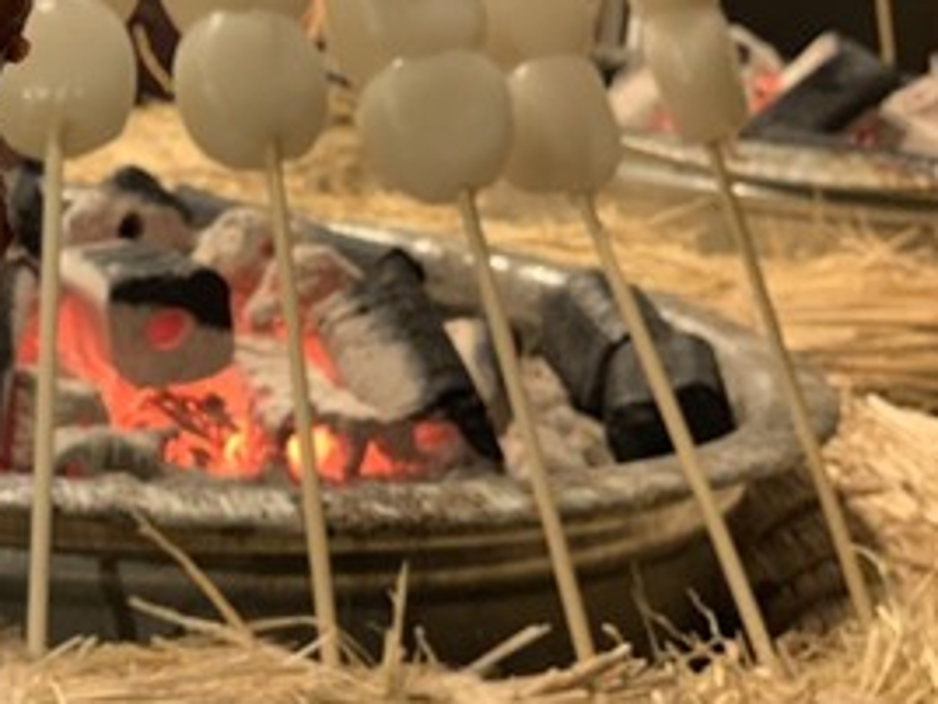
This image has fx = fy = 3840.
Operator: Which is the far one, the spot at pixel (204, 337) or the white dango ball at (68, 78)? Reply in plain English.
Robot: The spot at pixel (204, 337) is farther.
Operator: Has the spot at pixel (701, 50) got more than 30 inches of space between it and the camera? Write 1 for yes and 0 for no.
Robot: 1
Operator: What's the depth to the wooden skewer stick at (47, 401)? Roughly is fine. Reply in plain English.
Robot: It's 37 inches away.
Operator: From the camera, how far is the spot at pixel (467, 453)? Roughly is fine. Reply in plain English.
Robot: Its depth is about 43 inches.
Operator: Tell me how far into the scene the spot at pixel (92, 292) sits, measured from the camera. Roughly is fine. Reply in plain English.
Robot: It's about 45 inches away.
